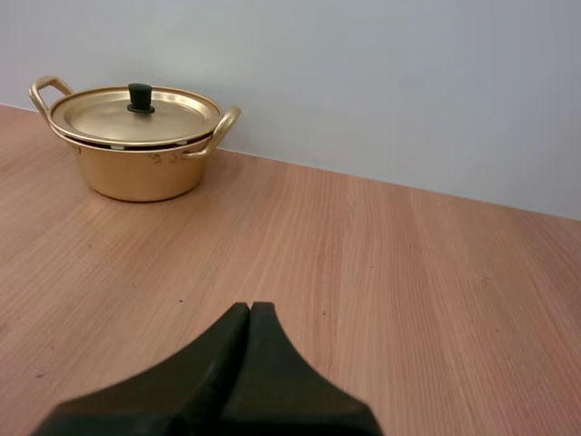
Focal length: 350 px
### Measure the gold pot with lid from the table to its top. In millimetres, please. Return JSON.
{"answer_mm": 93}

